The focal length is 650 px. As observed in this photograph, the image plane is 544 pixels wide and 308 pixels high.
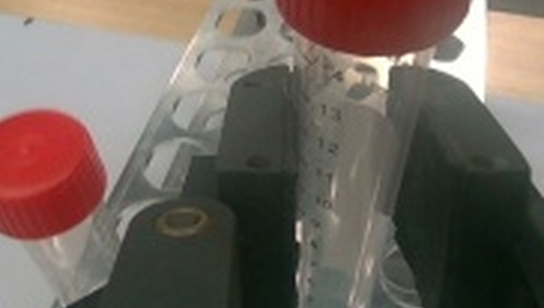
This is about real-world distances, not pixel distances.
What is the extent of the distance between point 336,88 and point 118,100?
10.41 inches

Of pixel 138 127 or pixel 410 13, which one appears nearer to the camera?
pixel 410 13

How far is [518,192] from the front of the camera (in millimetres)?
75

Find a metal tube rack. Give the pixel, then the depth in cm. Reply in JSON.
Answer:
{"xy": [207, 85], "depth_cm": 21.1}

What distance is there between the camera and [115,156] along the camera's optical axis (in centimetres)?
29.0

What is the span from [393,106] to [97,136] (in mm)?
249

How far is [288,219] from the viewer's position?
77 millimetres

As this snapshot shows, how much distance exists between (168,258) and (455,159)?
3.4 centimetres

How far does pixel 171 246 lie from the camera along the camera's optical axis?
0.070 meters

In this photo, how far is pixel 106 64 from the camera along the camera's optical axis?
33.4 centimetres

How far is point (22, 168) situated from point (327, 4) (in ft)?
0.233

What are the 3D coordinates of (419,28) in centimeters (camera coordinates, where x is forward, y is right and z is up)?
(5.5, 1.3, 1.1)

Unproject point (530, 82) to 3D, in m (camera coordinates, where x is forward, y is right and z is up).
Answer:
(0.350, 0.142, 0.040)

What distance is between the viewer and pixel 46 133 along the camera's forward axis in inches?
4.37

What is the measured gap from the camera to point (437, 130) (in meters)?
0.081

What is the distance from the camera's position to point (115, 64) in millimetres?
334

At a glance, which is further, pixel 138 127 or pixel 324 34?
pixel 138 127
